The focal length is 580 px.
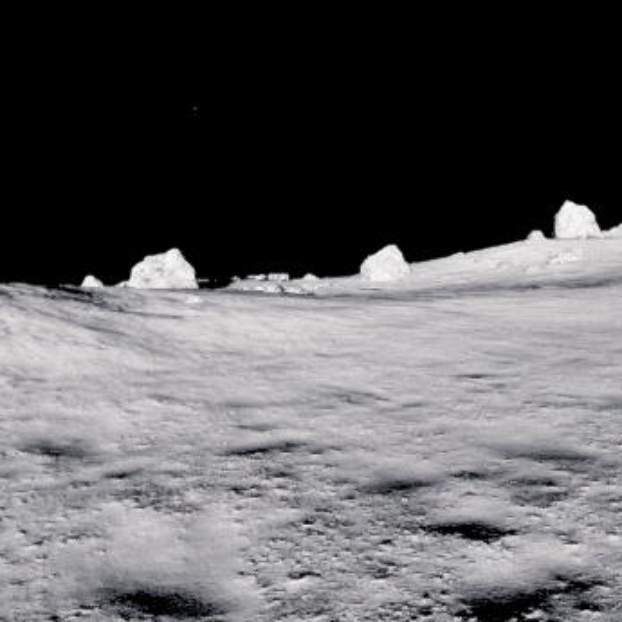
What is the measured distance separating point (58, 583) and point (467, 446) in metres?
4.26

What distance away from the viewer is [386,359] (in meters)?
12.0

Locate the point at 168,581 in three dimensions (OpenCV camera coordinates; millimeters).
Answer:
(-995, 1973, 4381)

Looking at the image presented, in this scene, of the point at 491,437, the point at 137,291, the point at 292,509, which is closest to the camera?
the point at 292,509

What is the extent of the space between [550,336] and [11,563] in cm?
1177

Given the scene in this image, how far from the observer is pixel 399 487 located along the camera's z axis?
5640 mm

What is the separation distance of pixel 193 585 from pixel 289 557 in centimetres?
70

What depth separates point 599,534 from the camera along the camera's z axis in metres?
4.29

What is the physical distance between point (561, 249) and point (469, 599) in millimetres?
37854

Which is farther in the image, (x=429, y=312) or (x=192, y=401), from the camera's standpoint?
(x=429, y=312)

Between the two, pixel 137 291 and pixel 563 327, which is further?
pixel 137 291

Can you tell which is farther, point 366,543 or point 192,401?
point 192,401

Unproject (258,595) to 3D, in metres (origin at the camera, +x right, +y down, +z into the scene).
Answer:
(-0.33, 1.97, 4.05)

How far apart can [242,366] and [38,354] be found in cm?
395

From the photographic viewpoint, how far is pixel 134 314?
17.6m

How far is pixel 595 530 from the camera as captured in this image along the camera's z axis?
4.35m

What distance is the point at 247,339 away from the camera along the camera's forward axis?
14.6 meters

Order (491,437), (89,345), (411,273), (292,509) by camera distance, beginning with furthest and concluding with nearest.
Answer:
(411,273)
(89,345)
(491,437)
(292,509)

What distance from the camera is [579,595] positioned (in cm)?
355

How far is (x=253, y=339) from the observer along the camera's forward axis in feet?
48.0

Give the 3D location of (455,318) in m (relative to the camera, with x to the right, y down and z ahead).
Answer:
(4.44, 0.24, 17.02)

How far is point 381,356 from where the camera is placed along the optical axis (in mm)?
12370

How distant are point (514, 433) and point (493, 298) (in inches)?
601
